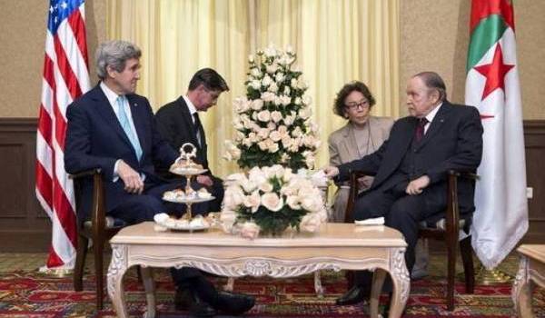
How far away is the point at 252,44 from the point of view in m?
5.59

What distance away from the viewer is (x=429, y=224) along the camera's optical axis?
377cm

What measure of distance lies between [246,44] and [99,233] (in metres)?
2.59

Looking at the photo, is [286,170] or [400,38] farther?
[400,38]

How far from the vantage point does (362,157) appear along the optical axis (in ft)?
14.6

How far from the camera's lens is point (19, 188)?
558 centimetres

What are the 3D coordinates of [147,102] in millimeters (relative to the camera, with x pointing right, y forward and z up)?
(-837, 4203, 380)

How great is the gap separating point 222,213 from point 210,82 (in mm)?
2132

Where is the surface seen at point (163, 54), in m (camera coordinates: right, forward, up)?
(-0.95, 5.46, 0.91)

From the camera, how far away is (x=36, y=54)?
5.55m

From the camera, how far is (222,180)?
4992 millimetres

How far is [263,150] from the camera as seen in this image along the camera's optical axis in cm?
425

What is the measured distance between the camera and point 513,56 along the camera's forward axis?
186 inches

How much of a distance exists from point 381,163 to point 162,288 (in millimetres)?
1659

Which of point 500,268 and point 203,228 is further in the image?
point 500,268

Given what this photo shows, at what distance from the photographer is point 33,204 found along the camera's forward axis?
18.3 ft

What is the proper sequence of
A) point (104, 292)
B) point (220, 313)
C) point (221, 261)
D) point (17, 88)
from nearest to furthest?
1. point (221, 261)
2. point (220, 313)
3. point (104, 292)
4. point (17, 88)

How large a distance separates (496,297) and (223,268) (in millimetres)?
1957

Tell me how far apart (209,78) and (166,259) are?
2.27m

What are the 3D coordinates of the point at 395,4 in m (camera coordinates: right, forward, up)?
(1.06, 5.39, 1.33)

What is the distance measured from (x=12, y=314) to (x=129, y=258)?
1014 millimetres

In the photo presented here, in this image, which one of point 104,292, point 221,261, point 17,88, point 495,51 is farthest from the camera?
point 17,88

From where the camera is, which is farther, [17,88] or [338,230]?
[17,88]
